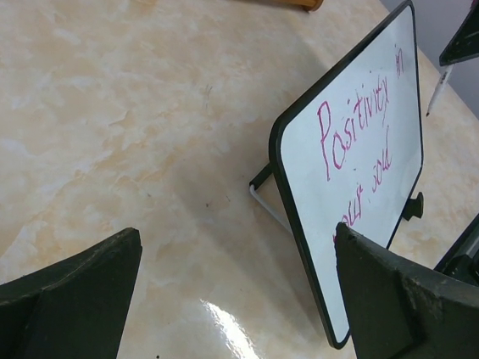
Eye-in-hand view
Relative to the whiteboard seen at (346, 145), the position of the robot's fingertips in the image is lower.
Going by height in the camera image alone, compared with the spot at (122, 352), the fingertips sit higher.
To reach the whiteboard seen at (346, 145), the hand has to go right.
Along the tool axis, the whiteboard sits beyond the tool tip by 10.4 cm.
